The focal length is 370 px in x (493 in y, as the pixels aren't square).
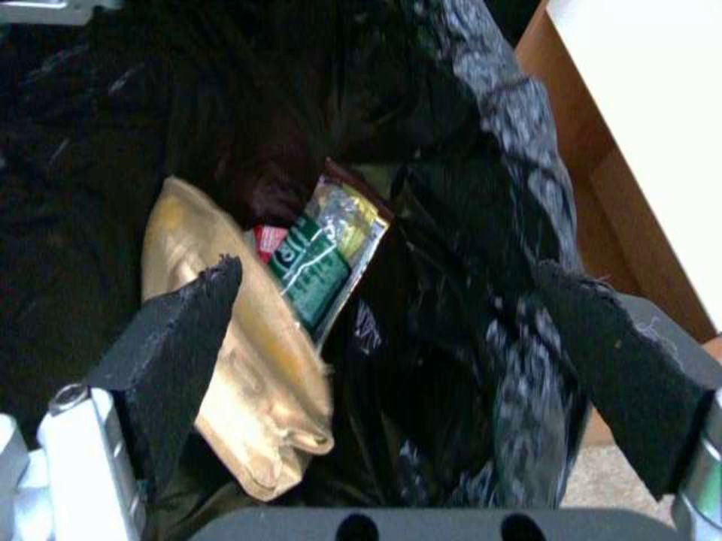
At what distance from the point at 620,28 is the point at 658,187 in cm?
13.8

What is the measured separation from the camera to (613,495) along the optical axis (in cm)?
54.4

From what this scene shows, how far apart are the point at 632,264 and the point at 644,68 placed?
377 millimetres

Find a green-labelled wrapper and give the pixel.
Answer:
[327, 258]

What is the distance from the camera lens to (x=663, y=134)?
0.35 meters

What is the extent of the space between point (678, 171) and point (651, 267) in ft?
1.10

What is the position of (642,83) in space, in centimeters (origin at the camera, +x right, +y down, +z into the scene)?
(28.2, -14.1, 36.7)

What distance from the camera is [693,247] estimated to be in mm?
325

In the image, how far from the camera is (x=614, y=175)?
0.70 meters

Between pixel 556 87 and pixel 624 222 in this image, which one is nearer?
pixel 556 87

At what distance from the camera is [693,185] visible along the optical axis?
32.5cm

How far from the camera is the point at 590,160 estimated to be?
27.99 inches

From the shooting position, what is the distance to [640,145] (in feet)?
1.21

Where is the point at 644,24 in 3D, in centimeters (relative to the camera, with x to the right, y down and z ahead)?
(28.2, -18.4, 36.5)

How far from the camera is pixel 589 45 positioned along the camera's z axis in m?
0.42

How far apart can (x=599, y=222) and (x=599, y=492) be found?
1.196 feet
